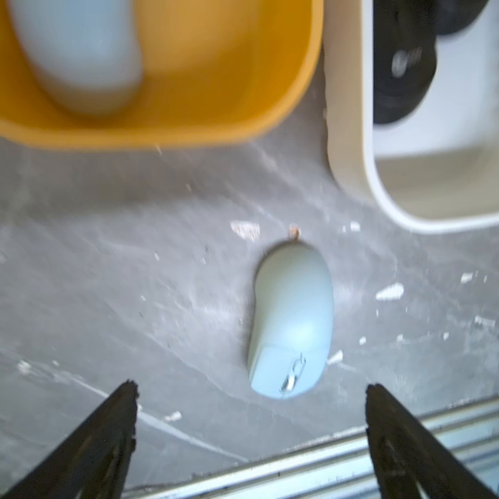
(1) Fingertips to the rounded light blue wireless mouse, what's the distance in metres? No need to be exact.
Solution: From the end effector fingertips to the rounded light blue wireless mouse it is 0.09 m.
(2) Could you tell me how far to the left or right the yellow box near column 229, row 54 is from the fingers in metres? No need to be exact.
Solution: To line the gripper up with the yellow box, it needs to move 0.01 m to the left.
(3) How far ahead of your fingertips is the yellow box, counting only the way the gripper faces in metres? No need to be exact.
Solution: The approach depth from the fingertips to the yellow box is about 0.14 m.
